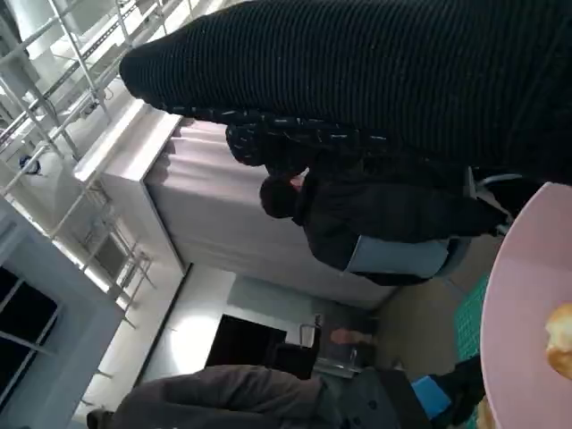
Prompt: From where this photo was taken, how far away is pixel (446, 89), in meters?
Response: 0.055 m

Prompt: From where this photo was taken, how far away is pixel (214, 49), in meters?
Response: 0.068 m

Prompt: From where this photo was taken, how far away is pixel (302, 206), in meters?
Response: 1.181 m

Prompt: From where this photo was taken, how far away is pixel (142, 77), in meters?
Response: 0.076 m

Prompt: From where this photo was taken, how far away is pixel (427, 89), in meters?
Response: 0.057 m

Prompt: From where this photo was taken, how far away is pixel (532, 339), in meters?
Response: 0.252 m

